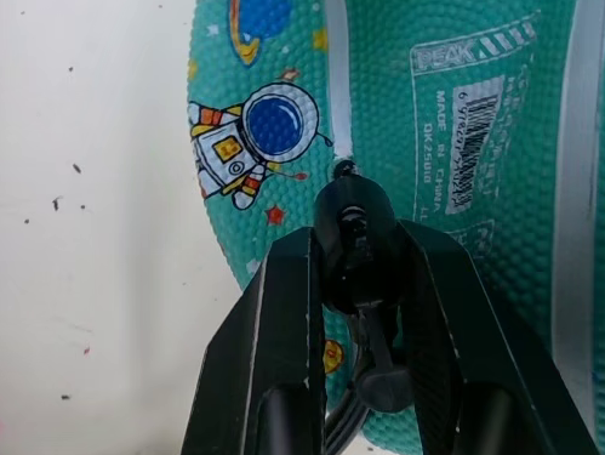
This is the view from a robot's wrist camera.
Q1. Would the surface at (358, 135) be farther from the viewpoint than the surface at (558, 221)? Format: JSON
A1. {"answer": true}

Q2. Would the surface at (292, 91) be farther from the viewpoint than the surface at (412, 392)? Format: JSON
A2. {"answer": true}

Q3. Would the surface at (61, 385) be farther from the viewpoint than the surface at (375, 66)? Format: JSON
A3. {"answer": true}

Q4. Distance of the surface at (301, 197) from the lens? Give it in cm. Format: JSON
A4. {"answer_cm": 11.3}

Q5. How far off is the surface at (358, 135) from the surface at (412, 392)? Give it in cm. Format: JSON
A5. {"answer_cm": 5.9}

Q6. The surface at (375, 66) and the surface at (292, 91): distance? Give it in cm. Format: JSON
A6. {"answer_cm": 2.1}

